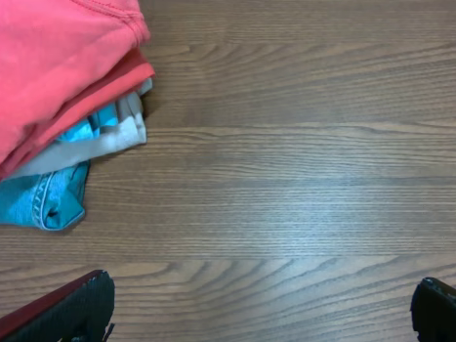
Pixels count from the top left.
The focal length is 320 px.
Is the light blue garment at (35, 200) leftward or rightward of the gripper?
left
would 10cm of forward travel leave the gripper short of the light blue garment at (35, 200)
Yes.
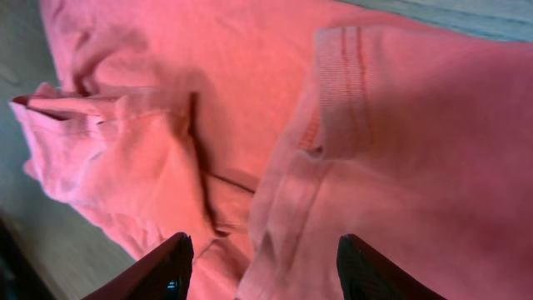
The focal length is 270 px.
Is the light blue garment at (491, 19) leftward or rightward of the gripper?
right
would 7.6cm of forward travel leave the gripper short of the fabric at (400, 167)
No.
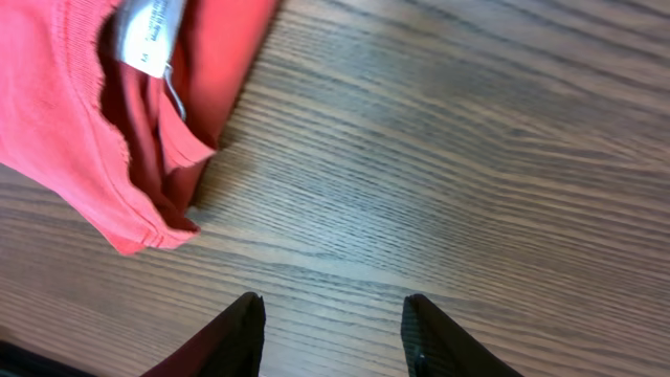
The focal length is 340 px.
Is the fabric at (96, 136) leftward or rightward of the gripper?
left
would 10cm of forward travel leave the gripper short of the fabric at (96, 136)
No.
